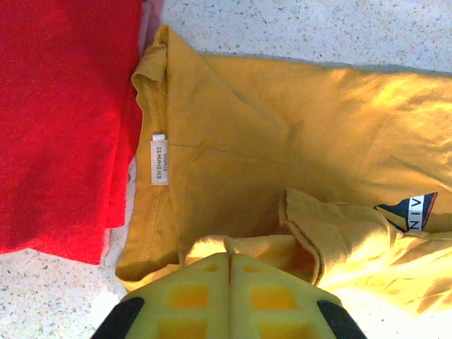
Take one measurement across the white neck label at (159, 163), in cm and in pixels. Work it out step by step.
True size ≈ 4.6 cm
Endpoints: (159, 133), (159, 184)
Size in the image = 184 - 133 = 51 px
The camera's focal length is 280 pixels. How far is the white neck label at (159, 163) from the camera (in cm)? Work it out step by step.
Depth = focal length · true size / size in the image = 280 · 4.6 / 51 = 25.3 cm
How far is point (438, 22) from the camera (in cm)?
29.0
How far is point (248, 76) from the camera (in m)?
0.259
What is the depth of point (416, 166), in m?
0.293
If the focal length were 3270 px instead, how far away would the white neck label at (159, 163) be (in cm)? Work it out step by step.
Depth = focal length · true size / size in the image = 3270 · 4.6 / 51 = 294.9 cm
